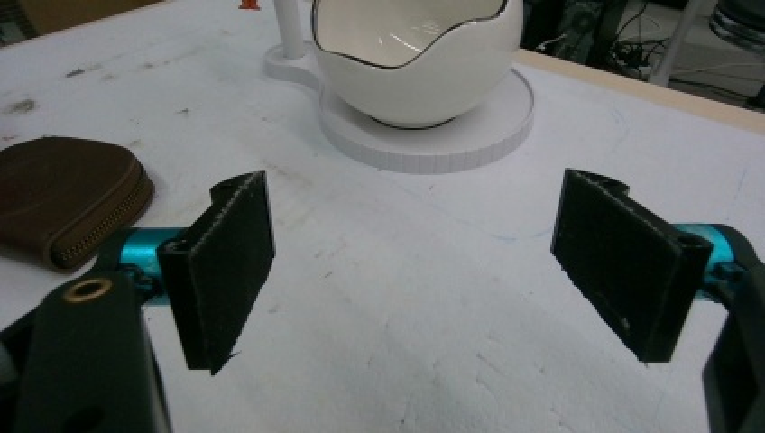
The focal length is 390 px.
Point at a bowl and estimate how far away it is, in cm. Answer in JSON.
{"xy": [423, 65], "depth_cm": 21.0}
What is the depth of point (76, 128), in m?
0.319
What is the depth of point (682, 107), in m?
0.303
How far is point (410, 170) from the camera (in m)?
0.256
